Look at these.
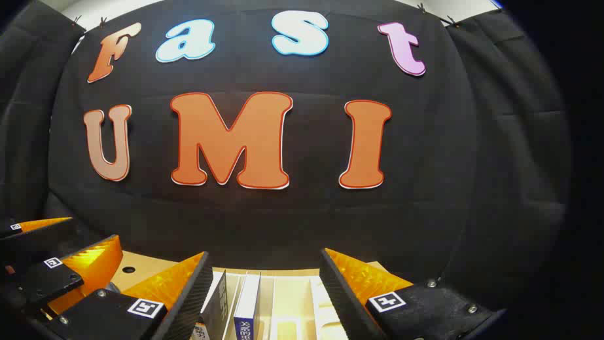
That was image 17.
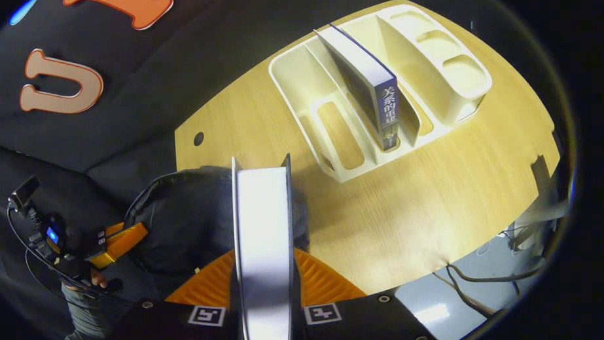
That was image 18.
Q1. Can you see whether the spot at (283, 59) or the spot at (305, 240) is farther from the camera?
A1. The spot at (305, 240) is further away.

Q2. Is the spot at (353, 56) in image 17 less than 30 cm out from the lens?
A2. No.

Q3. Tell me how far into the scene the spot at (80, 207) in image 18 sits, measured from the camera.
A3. Maybe 41.1 cm.

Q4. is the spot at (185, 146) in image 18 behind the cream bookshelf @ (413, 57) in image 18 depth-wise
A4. Yes.

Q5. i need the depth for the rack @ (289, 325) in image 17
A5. Maybe 39.8 cm.

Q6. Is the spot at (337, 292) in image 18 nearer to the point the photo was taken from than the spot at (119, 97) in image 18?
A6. Yes.

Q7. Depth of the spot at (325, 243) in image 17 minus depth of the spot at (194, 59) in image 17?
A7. It's 20.2 cm deeper.

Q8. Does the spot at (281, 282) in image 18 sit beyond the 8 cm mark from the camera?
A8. Yes.

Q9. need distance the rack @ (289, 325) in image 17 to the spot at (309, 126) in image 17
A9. Looks like 60.7 cm.

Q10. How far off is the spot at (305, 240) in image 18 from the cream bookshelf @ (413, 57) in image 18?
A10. Just about 44.5 cm.

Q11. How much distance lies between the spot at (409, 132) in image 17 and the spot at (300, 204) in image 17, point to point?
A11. It comes to 45.0 cm.

